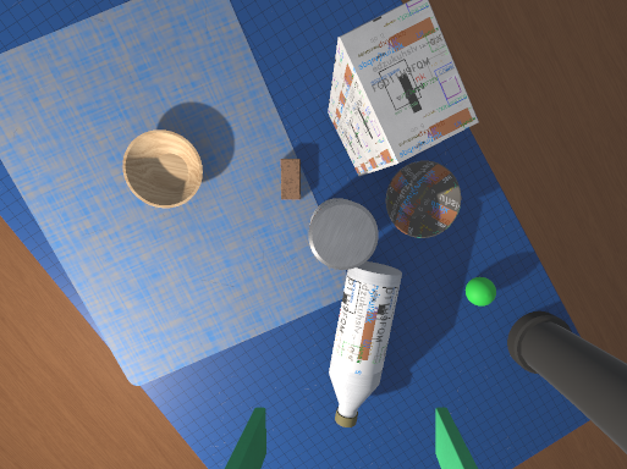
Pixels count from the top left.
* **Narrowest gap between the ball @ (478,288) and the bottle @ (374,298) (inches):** 3.9
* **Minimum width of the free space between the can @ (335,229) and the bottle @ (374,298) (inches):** 0.4
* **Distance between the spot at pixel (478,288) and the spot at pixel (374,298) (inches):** 5.9
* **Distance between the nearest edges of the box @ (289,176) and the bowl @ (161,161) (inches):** 3.7
